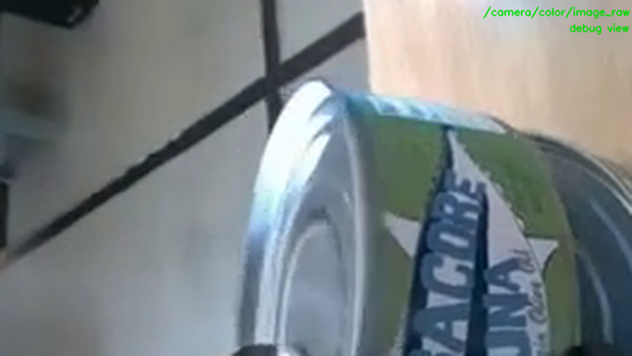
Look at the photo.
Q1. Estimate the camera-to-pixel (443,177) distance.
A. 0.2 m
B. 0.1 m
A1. B.

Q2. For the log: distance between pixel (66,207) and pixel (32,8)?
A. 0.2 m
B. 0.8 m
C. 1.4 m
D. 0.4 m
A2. B.

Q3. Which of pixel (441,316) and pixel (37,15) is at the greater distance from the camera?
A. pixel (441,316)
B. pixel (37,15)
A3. B.

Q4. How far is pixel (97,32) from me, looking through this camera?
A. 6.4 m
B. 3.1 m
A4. B.

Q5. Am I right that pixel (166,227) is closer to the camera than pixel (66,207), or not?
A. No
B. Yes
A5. B.

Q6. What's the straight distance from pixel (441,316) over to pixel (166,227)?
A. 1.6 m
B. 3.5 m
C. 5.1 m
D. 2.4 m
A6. D.

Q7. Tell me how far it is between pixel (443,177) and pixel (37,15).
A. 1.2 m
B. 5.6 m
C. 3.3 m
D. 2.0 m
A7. C.

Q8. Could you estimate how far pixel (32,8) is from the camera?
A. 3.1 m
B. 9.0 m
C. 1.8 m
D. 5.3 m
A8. A.

